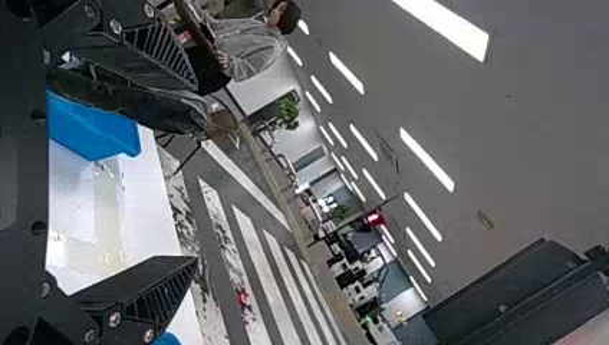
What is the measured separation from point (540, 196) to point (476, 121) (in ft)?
2.855

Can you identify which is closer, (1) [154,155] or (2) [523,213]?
(1) [154,155]

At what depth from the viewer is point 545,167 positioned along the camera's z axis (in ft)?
8.185

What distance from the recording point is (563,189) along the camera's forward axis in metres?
2.438

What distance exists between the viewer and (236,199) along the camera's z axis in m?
4.348

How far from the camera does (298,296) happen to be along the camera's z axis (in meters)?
4.353

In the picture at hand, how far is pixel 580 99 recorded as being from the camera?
1.906 metres

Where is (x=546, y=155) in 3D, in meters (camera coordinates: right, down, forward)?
(1.856, -0.119, 2.420)

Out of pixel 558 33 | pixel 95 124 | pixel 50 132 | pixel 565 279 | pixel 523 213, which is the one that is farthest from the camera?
pixel 523 213

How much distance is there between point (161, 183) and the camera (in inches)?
28.60

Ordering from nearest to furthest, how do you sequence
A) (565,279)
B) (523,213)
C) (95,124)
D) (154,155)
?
(95,124) → (154,155) → (565,279) → (523,213)

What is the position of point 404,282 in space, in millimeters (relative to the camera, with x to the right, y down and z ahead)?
(2567, 3013, 8406)

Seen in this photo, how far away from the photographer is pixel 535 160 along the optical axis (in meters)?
2.558

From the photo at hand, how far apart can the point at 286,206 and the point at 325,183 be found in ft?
3.448

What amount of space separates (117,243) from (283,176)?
6.672 m

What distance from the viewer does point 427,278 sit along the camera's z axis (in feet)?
26.469

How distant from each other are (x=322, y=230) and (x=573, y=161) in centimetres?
561.8

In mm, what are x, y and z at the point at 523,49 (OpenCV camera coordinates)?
(1448, -822, 2090)

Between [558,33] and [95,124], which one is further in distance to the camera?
[558,33]

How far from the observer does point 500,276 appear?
4.706ft

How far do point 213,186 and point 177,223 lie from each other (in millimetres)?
1379

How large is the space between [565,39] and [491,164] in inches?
62.68

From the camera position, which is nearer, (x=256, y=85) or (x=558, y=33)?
(x=558, y=33)
